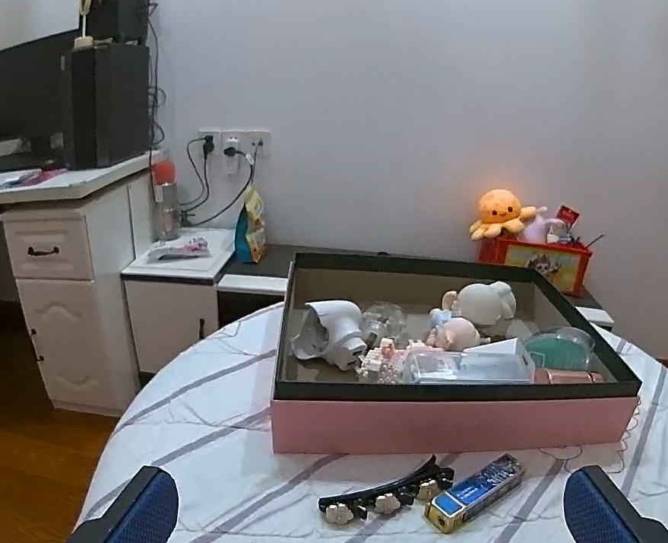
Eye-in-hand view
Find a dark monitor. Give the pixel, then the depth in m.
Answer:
(17, 97), 1.304 m
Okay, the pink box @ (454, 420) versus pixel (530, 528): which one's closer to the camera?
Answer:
Pixel (530, 528).
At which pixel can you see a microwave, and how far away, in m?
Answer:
Not visible.
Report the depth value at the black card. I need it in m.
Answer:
Not found.
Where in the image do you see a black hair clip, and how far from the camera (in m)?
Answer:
(382, 496), 0.253 m
